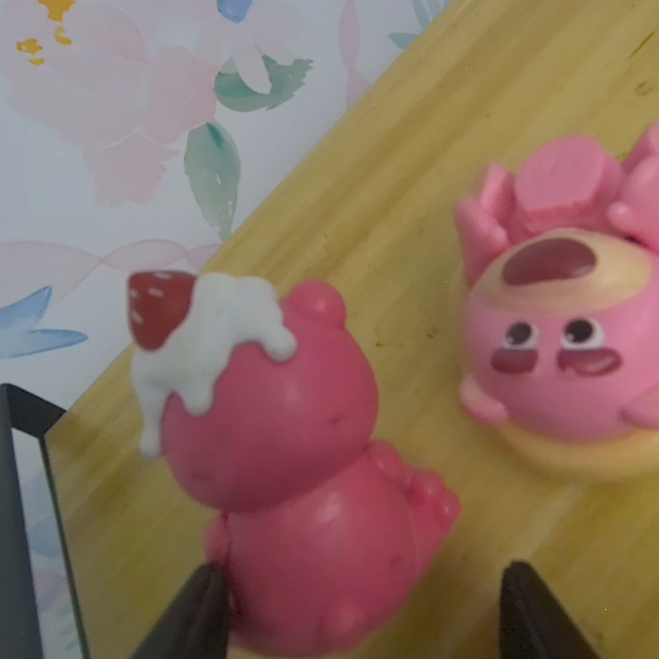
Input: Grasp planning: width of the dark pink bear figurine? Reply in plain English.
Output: The dark pink bear figurine: about 3.2cm.
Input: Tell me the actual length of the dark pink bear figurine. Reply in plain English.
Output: About 5.5cm.
